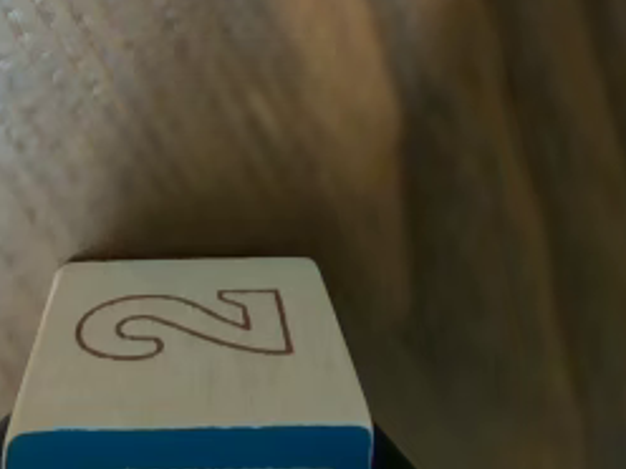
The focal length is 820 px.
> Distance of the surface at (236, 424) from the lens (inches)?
Roughly 2.7 in from the viewpoint.
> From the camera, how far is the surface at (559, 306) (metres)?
0.107 m from the camera.
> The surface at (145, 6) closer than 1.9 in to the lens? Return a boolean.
False
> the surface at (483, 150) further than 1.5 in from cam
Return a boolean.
True
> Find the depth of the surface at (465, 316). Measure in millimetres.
105 mm.
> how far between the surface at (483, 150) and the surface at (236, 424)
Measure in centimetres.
roughly 4.5 cm
